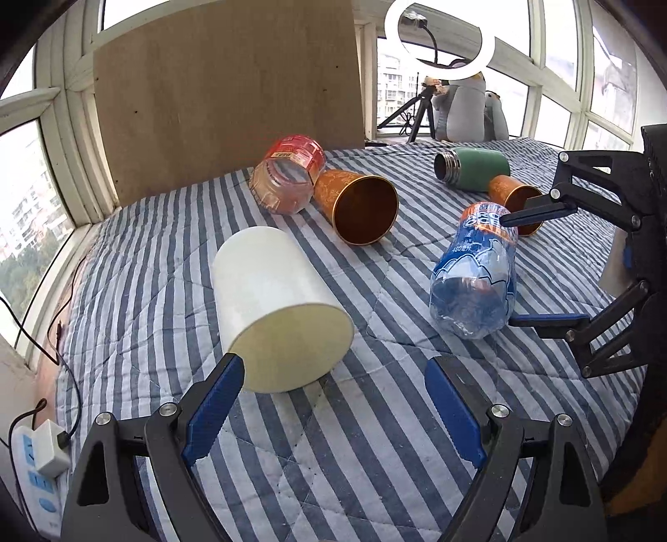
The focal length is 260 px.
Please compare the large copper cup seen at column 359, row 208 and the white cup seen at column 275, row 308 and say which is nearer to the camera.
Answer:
The white cup.
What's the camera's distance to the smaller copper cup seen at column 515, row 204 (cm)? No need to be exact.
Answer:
28 cm.
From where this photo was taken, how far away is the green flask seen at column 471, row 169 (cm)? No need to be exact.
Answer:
32 cm.
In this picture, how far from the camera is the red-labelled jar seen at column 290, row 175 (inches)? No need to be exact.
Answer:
11 in.
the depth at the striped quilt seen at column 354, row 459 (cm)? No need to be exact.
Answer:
12 cm.
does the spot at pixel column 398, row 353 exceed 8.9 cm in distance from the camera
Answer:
Yes.
